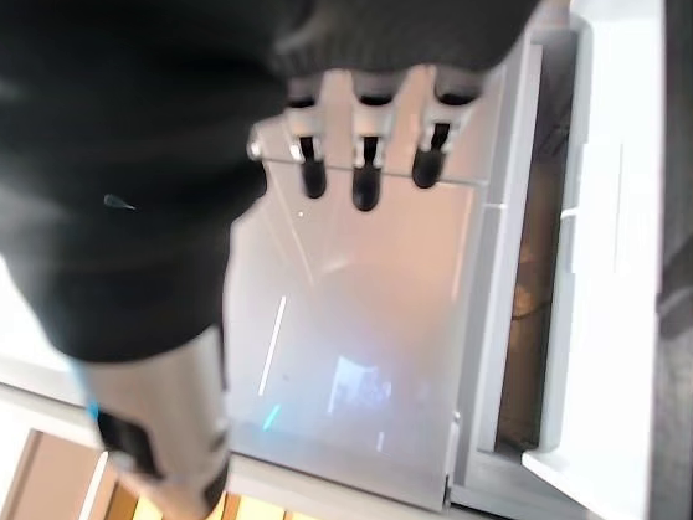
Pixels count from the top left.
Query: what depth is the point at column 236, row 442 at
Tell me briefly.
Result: It's about 47.9 centimeters away.
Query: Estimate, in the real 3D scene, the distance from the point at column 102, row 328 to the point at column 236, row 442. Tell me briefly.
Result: Best guess: 48.5 centimeters.
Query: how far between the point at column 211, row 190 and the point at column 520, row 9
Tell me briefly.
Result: 6.7 centimeters
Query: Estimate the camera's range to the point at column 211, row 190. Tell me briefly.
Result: Close to 6.2 centimeters.
